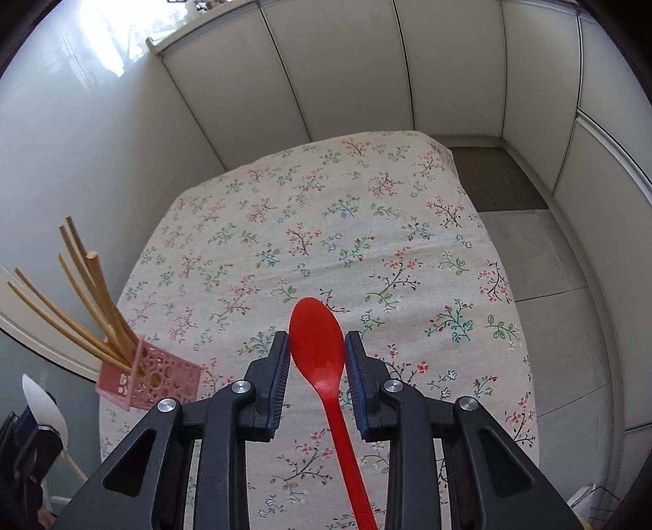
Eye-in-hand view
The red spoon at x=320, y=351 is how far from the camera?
approx. 11.7 cm

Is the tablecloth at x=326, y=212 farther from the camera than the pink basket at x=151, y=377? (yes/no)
yes

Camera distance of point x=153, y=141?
approx. 58.5 cm

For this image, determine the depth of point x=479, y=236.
approx. 26.6 cm

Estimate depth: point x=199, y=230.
approx. 42.9 cm

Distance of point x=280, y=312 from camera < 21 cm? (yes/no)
no

